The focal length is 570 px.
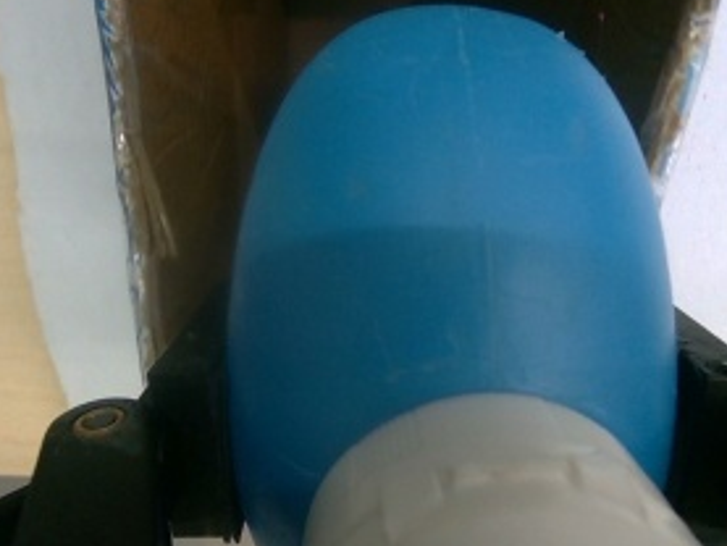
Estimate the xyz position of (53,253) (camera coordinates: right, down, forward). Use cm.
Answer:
(-15.2, -1.0, 27.9)

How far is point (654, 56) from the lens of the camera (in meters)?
0.10

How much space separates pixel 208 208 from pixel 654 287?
10.1cm

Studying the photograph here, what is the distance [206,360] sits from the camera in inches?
3.02

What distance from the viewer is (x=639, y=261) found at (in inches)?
2.90

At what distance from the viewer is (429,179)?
2.74 inches

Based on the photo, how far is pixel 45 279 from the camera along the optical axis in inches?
11.23

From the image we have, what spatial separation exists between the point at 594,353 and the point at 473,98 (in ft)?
0.12

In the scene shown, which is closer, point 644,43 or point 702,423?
point 702,423

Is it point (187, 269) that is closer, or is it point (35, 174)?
point (187, 269)

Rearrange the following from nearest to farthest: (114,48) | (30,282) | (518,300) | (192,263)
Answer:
1. (518,300)
2. (114,48)
3. (192,263)
4. (30,282)

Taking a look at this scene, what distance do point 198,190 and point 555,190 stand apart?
0.09m

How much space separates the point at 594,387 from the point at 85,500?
58mm

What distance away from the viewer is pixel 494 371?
0.213 feet

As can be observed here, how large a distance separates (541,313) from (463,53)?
37mm

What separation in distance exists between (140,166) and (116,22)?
2.5 cm

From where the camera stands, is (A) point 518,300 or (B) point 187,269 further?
(B) point 187,269

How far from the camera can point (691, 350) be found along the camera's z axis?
8.1 cm

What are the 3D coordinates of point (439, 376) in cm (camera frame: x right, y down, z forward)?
(0.9, 1.2, 6.5)

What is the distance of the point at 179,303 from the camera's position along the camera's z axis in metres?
0.12

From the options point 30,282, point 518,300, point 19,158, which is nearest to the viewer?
point 518,300

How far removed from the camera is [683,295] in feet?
0.95

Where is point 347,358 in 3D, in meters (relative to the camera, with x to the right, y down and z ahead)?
(-0.002, 0.010, 0.068)
